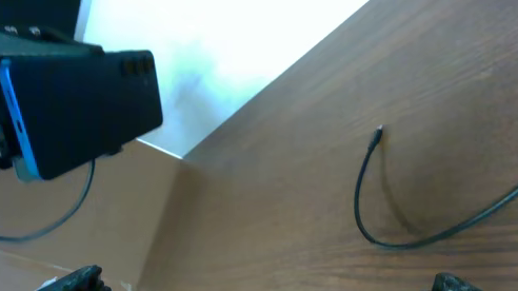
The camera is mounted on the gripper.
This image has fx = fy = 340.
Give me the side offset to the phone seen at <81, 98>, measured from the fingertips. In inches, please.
It's 5.4 inches to the left.

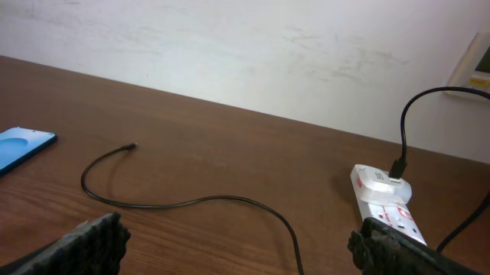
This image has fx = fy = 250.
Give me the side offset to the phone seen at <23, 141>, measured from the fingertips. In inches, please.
It's 13.1 inches to the left.

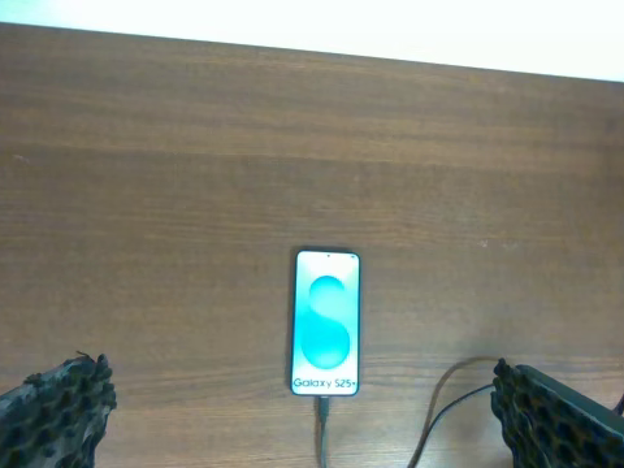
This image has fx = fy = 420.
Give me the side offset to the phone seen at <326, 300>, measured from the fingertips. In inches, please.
It's 0.7 inches to the right.

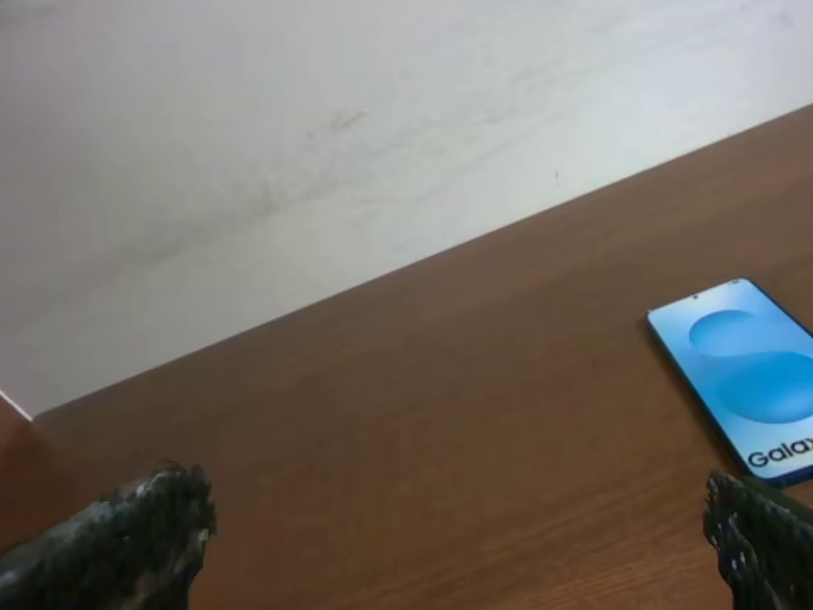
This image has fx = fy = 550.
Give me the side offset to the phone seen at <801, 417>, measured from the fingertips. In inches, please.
It's 6.6 inches to the right.

